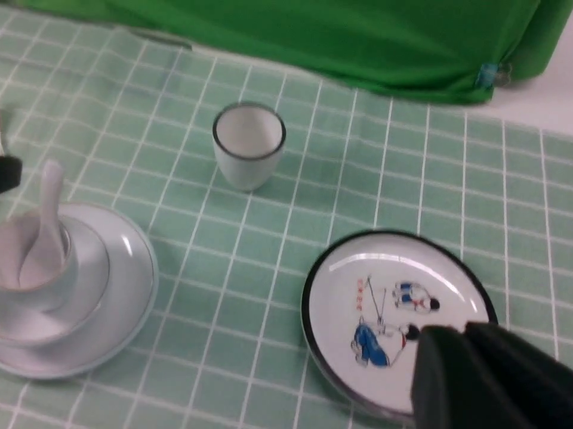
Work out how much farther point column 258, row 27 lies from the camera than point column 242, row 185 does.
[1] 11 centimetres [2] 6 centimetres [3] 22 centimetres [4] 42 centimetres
1
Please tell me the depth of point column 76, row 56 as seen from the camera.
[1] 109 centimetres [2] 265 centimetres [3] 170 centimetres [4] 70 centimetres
4
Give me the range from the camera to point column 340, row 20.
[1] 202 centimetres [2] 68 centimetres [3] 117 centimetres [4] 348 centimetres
2
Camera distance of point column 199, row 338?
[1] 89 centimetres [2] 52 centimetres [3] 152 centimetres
2
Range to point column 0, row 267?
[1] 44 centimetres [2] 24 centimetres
1
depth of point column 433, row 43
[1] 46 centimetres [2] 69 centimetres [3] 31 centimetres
2
